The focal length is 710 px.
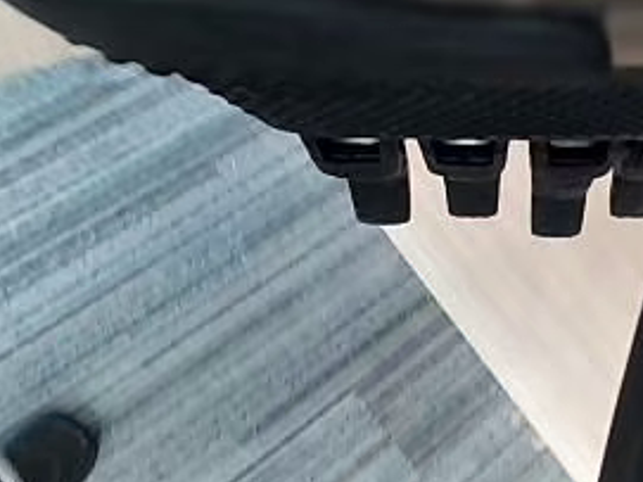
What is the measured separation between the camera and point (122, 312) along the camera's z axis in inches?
24.06

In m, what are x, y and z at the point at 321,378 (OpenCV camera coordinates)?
(-0.001, 0.118, 0.618)

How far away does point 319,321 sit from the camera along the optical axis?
2.065 feet

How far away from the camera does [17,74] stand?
64.2 centimetres

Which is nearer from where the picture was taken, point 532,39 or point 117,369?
point 532,39

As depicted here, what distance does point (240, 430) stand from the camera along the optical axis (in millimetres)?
600

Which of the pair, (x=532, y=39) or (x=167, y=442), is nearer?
(x=532, y=39)

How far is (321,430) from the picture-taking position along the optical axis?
608mm

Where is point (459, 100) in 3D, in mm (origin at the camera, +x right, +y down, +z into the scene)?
(14, -14, 73)

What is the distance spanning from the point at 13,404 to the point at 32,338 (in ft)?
0.166

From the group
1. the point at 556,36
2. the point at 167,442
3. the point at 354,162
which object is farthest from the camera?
the point at 167,442

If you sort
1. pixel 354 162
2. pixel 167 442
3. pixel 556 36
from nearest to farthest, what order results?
pixel 556 36
pixel 354 162
pixel 167 442

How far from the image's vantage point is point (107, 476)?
0.580 m

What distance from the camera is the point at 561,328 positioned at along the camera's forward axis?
0.608 m

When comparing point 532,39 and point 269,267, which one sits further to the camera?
point 269,267

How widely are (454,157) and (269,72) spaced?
0.199 ft

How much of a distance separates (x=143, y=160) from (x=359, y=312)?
210mm

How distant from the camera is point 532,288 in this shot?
61.2 cm

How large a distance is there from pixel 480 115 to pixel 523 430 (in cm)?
61.0

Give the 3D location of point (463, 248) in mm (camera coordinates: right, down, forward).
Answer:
(121, 4, 611)

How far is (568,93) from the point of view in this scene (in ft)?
0.226

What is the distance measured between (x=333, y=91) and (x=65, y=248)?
57.3 centimetres

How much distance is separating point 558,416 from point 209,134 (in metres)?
0.389
